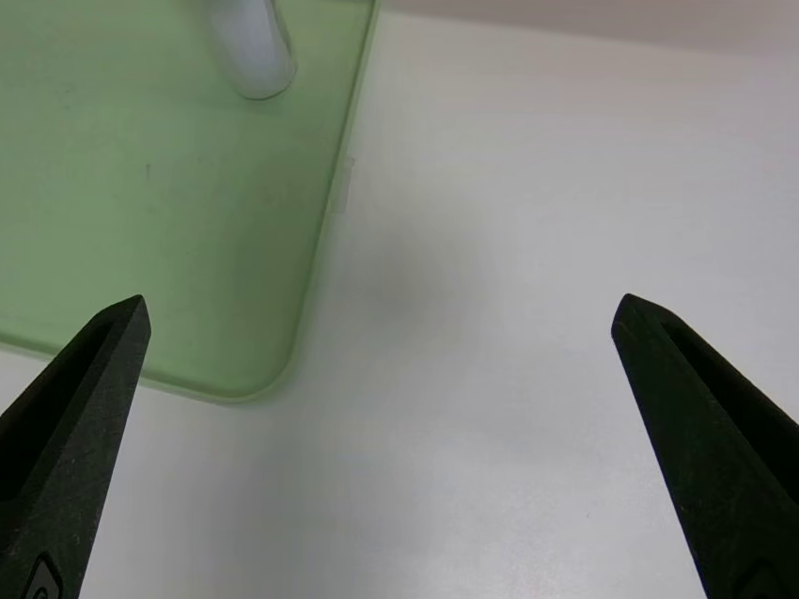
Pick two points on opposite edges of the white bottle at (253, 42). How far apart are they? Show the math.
Real span ≈ 3.5 cm
Opposite edges: (218, 54), (286, 32)
Apparent span = √((286 − 218)² + (54 − 32)²) = 71 px
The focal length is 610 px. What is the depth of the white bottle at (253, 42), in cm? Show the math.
Distance from the camera = focal length × real span ÷ apparent span = 610 × 3.5 ÷ 71 = 30.1 cm
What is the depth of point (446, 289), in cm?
31.2
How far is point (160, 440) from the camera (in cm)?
32.3
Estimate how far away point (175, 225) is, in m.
0.333
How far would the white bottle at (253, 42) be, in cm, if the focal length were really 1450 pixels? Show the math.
Distance from the camera = focal length × real span ÷ apparent span = 1450 × 3.5 ÷ 71 = 71.5 cm
